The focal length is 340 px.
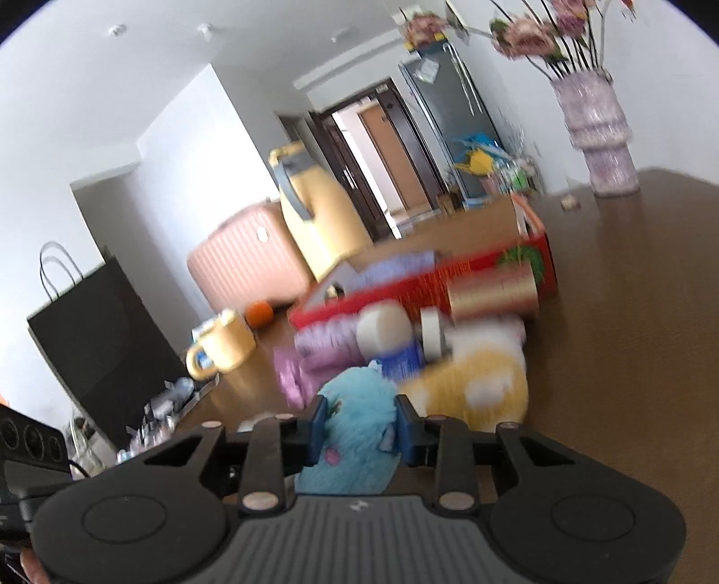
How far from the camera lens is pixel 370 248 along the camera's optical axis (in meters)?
0.59

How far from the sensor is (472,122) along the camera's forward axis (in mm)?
2532

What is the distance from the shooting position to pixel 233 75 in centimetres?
254.6

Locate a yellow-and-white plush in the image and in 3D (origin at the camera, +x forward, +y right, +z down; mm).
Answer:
(477, 382), at (192, 70, 36)

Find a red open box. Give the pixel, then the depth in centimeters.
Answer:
(427,288), 35.8 centimeters

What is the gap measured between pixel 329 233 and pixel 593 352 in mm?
508

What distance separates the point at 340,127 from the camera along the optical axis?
452.9cm

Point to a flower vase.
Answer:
(598,135)

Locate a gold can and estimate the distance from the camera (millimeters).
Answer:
(494, 288), 244 millimeters

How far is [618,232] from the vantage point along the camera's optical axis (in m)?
0.35

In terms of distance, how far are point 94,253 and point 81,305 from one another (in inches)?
104.61

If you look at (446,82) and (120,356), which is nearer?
(120,356)

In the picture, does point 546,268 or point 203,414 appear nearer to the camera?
point 546,268

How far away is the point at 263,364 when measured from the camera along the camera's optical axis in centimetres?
54.8

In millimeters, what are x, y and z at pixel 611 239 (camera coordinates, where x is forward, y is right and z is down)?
(347, 338, -113)

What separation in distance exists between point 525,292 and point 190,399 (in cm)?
57.3

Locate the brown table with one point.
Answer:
(629,337)

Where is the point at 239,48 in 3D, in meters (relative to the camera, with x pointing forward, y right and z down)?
(2.241, -1.156, -2.637)

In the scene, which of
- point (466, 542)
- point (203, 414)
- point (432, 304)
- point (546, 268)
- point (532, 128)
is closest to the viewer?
point (466, 542)

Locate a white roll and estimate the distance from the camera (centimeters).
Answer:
(432, 333), 32.2 centimeters

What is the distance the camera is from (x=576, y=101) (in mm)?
403

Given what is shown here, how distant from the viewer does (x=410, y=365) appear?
0.958 ft

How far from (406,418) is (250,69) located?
13.611 ft
